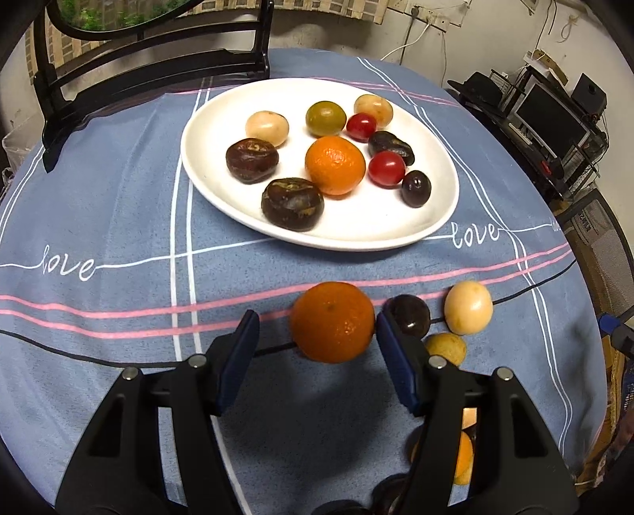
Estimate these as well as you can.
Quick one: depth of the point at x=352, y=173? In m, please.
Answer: 0.168
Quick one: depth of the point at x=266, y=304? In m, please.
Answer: 0.143
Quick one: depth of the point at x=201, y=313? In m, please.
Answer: 0.132
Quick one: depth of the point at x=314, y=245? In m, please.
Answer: 0.130
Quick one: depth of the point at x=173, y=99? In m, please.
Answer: 0.249
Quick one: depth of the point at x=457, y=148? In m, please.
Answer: 0.274
